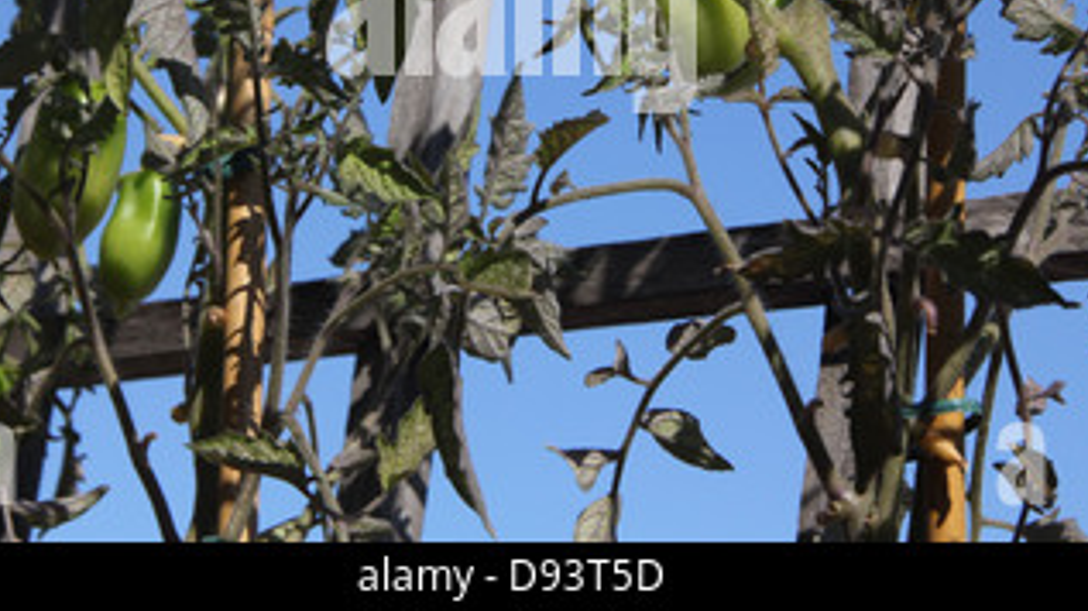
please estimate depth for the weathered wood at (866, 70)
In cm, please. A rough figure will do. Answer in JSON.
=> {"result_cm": 120}
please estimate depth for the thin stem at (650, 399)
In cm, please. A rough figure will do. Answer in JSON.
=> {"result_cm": 100}
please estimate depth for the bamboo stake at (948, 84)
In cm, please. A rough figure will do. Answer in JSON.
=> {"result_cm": 95}
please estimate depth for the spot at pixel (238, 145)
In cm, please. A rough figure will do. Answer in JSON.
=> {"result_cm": 108}
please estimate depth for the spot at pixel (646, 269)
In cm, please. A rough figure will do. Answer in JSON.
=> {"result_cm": 126}
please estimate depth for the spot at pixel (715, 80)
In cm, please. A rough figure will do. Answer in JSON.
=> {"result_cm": 97}
